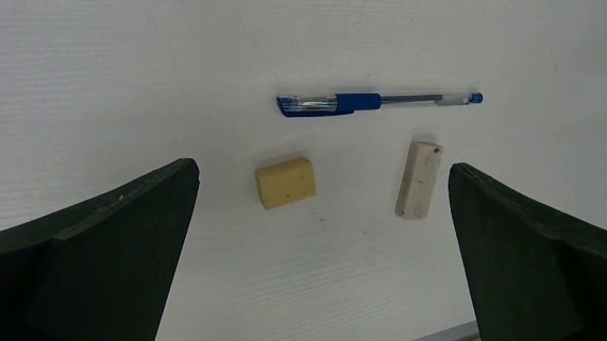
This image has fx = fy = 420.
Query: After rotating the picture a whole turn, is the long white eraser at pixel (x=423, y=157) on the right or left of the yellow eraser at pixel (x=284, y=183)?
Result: right
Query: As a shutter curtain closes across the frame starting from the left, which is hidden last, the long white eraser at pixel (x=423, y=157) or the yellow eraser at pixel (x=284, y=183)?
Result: the long white eraser
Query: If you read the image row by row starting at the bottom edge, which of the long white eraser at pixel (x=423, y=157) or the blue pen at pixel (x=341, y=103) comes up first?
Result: the long white eraser
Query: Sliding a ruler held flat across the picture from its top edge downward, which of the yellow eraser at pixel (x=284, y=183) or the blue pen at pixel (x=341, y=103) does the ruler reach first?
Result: the blue pen
